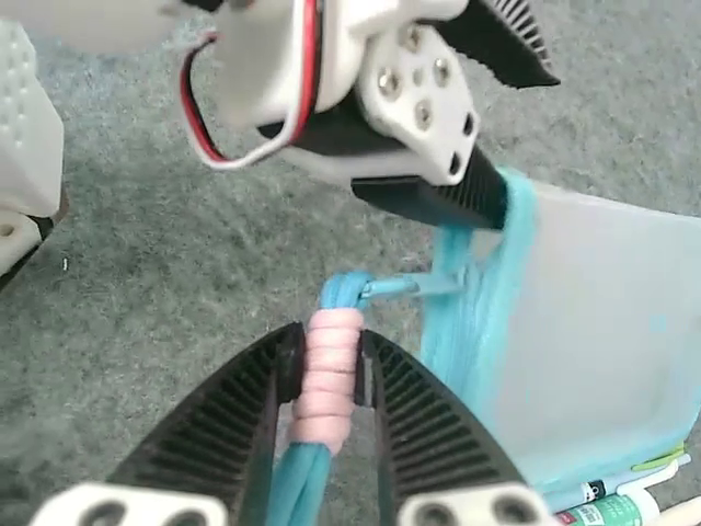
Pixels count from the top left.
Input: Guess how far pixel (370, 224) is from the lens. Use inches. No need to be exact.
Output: Its depth is about 10 in.
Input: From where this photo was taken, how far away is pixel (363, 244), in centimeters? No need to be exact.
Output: Maybe 25 cm.
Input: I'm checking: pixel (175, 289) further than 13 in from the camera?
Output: nope
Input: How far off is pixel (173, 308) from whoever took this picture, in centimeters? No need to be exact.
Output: Pixel (173, 308) sits about 22 cm away.
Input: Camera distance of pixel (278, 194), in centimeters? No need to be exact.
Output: I'd say 24 cm.
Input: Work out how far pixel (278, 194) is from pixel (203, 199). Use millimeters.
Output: It's about 36 mm.
